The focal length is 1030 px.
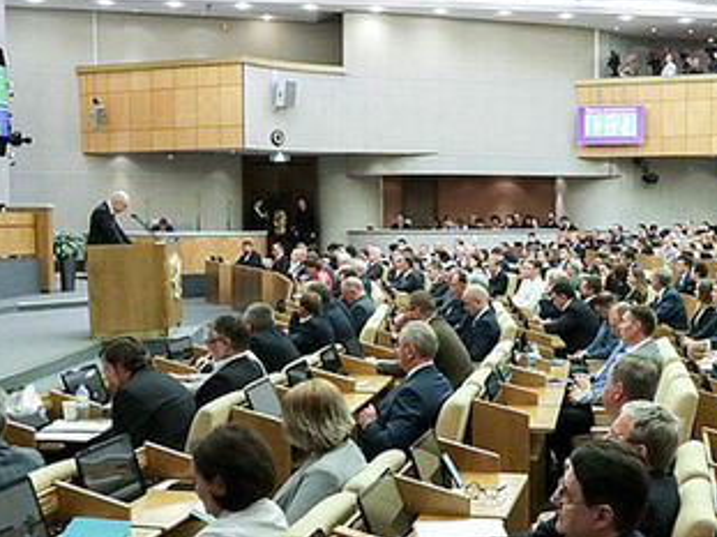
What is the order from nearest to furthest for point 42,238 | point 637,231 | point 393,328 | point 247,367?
point 247,367 < point 393,328 < point 42,238 < point 637,231

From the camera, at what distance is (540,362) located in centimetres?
766

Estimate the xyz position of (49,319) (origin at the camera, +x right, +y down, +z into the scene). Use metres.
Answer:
(-3.45, 0.56, 11.30)

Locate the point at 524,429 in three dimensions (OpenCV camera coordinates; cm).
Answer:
(81, 79, 518)

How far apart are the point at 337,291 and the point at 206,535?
32.9ft

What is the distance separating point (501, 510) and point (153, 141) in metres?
16.8

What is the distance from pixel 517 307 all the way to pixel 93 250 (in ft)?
15.1

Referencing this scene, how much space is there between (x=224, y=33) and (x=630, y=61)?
9.14 m

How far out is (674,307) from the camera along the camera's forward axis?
10609mm

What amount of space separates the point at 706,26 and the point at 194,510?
862 inches

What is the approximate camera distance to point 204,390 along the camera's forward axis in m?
5.39

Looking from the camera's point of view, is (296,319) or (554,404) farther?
(296,319)

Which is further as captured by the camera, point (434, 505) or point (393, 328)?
point (393, 328)

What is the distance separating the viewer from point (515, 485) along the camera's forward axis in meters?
4.30

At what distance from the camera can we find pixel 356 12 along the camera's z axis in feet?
69.2

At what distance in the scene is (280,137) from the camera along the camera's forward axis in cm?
2016

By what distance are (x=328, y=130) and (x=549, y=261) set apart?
6894mm

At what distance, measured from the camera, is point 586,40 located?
23.4 m

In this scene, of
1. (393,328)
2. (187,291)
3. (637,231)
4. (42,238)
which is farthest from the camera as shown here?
(637,231)

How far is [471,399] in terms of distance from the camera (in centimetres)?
507

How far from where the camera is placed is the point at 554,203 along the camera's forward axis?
24.5 metres

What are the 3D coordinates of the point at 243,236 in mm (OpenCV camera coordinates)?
(-2168, -607, 19133)

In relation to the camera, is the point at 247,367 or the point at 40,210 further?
the point at 40,210
